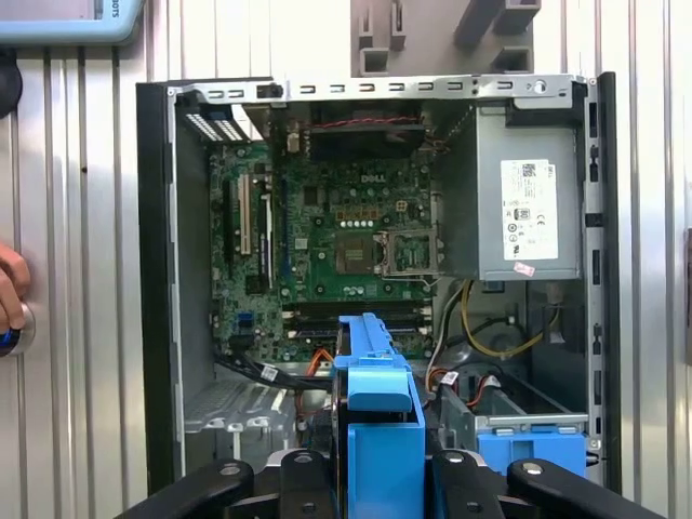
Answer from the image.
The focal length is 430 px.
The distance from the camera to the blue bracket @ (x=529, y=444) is 0.324 m.
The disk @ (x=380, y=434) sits 0.119 m from the camera.
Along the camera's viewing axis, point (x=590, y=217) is 0.323 m out.
